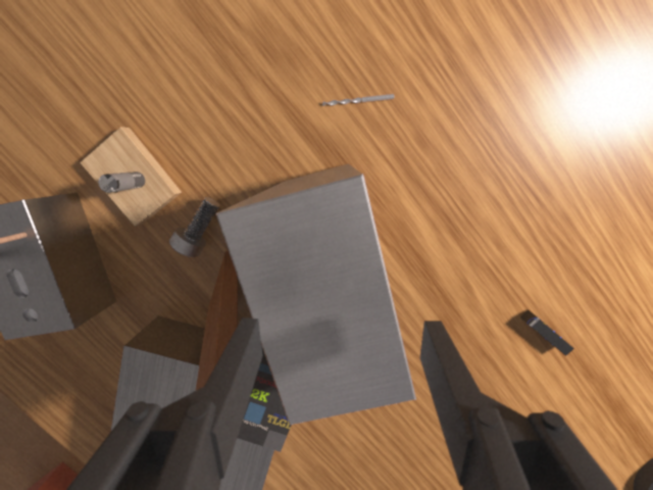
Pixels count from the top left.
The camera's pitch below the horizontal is 75°.
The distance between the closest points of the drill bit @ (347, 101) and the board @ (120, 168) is 15.7 centimeters.
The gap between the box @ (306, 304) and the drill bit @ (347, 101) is 5.2 centimeters.
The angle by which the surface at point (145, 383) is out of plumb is 90°.
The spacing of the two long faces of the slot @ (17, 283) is 1.4 centimeters.
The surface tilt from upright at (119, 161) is 90°.
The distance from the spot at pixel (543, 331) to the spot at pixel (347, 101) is 28.8 centimeters.
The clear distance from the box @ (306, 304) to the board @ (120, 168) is 10.2 centimeters.
